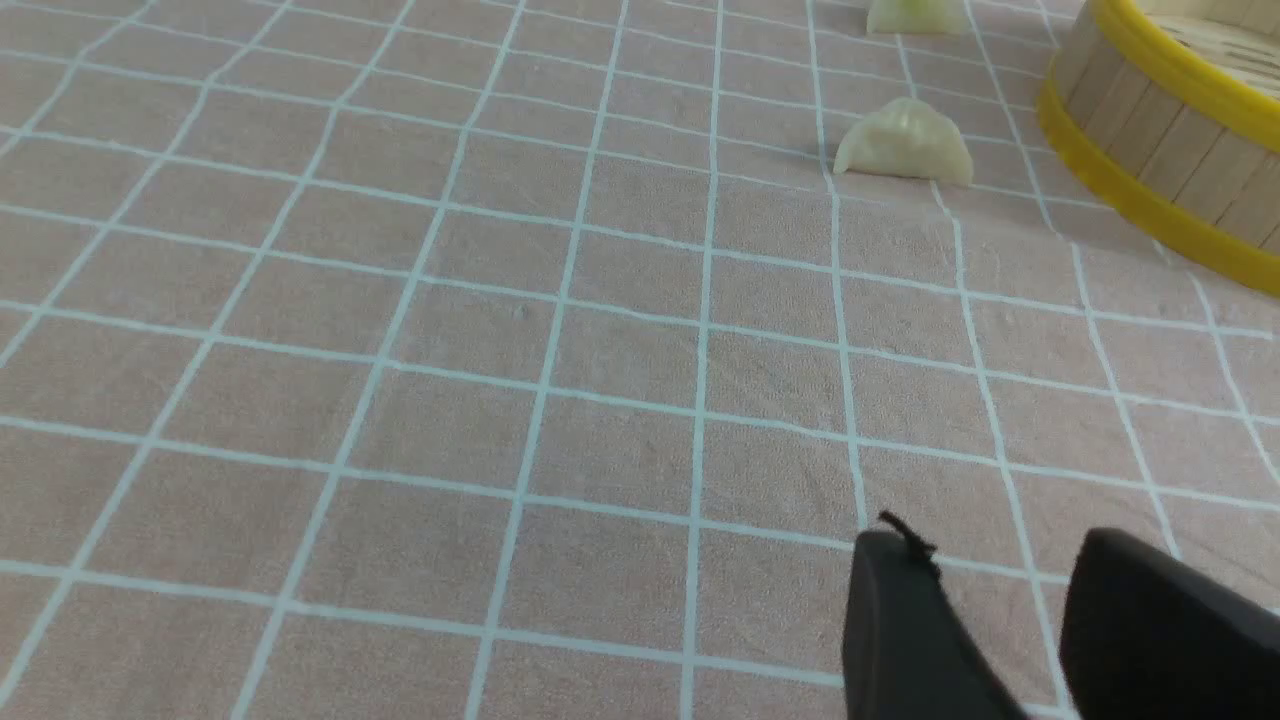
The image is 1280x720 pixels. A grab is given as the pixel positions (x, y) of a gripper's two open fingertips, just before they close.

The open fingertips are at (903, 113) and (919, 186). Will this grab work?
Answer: Yes

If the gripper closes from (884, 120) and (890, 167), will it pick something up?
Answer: Yes

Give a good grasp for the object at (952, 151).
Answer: [[864, 104], [926, 193]]

